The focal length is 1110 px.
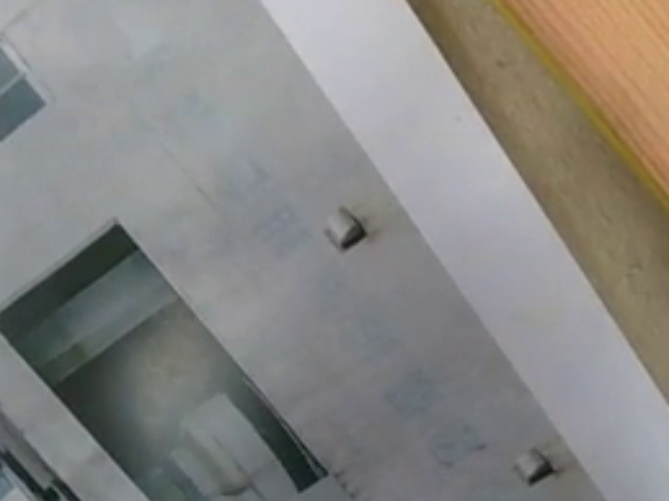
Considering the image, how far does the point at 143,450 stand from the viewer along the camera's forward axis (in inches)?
6.03

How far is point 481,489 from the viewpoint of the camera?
151mm

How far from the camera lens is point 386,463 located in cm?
15.1

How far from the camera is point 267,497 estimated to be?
0.154 m

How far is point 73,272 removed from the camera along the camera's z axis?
0.148m

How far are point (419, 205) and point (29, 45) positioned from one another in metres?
0.052

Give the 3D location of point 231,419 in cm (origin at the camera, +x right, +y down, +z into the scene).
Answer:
(-1.4, 2.3, 15.1)

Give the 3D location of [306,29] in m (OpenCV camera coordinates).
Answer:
(-0.003, -0.026, 0.139)

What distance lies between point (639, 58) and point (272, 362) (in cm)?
6.0

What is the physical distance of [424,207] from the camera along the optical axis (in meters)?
0.143

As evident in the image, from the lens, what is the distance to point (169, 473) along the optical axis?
0.504 ft

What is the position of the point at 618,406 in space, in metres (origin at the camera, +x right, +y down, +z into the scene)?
(0.038, 0.021, 0.147)

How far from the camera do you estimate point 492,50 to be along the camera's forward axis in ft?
0.457

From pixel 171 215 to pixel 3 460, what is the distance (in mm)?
43

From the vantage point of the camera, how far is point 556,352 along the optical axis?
14.6 centimetres
